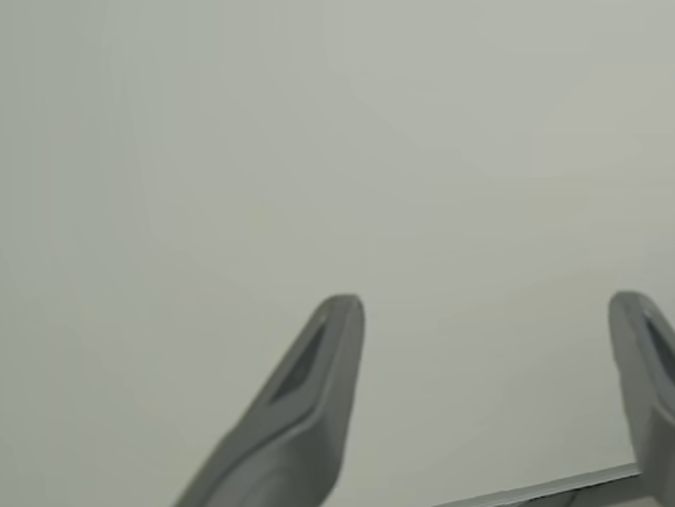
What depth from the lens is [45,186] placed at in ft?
1.981

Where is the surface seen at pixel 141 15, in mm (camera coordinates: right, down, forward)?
(-149, -187, 566)

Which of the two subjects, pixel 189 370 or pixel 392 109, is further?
pixel 189 370

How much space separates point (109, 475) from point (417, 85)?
47.8cm

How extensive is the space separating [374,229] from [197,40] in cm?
21.8

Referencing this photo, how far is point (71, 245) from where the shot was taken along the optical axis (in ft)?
2.036

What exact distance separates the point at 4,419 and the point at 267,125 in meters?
0.358

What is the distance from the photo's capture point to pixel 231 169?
1.999 feet

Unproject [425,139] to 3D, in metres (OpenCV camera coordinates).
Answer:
(0.083, -0.107, 0.612)

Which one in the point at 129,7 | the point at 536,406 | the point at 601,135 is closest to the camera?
the point at 129,7

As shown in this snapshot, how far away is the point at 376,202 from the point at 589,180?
0.723ft

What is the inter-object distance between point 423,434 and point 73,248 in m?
0.383

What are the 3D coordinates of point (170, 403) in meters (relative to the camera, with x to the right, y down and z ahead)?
(-0.153, 0.144, 0.677)

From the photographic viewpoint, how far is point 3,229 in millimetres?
612

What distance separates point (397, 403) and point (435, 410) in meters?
0.043

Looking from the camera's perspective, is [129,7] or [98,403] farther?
[98,403]

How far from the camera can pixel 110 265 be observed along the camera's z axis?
62.8 centimetres

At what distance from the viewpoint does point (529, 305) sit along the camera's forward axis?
0.677 metres

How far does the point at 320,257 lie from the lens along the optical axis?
0.641 m

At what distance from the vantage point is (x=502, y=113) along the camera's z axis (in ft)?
1.996

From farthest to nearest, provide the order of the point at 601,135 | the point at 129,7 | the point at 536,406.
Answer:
1. the point at 536,406
2. the point at 601,135
3. the point at 129,7

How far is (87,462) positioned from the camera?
0.688 metres

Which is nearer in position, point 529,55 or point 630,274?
point 529,55
